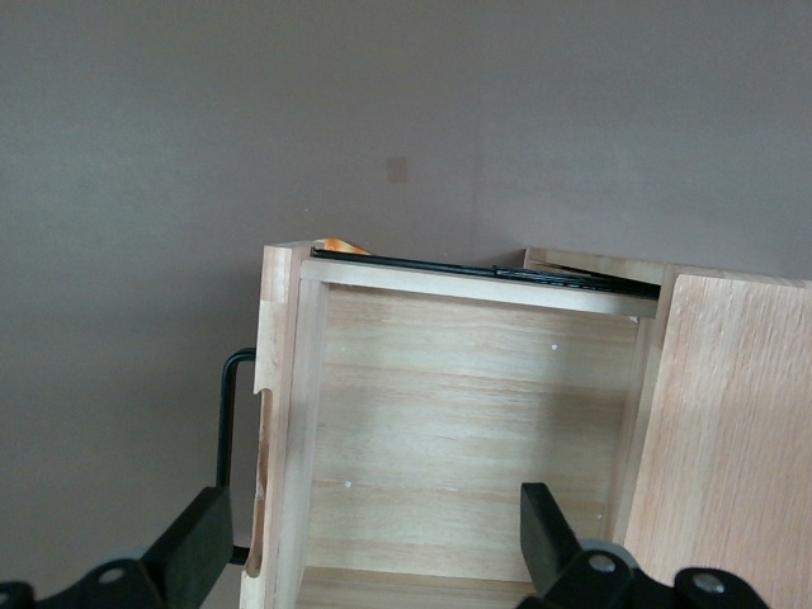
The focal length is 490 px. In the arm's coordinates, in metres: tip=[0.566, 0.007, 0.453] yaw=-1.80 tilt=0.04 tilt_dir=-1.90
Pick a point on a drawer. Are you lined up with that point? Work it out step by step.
Drawer: at (457, 444)
Going straight down, the gripper lands at: (380, 326)
Error right in the picture ≈ 0.063 m
Error up in the picture ≈ -0.103 m
Picture right, in the arm's axes = (cos(yaw), sin(yaw)) = (cos(-1.80), sin(-1.80)) = (-0.227, -0.974)
Picture up, in the arm's axes = (-sin(yaw), cos(yaw)) = (0.974, -0.227)
Move = error right × picture right + error up × picture up = 0.063 × (-0.227, -0.974) + (-0.103) × (0.974, -0.227) = (-0.115, -0.038) m
Target = tip + move = (0.566, 0.007) + (-0.115, -0.038) = (0.451, -0.031) m
Distance to move = √((-0.115)² + (-0.038)²) = 0.121 m
Lined up (within 0.02 m)? 0.121 ≥ 0.02, so no
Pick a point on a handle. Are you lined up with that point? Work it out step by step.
Handle: at (227, 444)
Going straight down, the gripper lands at: (380, 326)
Error right in the picture ≈ -0.114 m
Error up in the picture ≈ -0.077 m
Picture right, in the arm's axes = (cos(yaw), sin(yaw)) = (cos(-1.80), sin(-1.80)) = (-0.227, -0.974)
Picture up, in the arm's axes = (-sin(yaw), cos(yaw)) = (0.974, -0.227)
Move = error right × picture right + error up × picture up = -0.114 × (-0.227, -0.974) + (-0.077) × (0.974, -0.227) = (-0.049, 0.129) m
Target = tip + move = (0.566, 0.007) + (-0.049, 0.129) = (0.517, 0.136) m
Distance to move = √((-0.049)² + 0.129²) = 0.138 m
Lined up (within 0.02 m)? 0.138 ≥ 0.02, so no
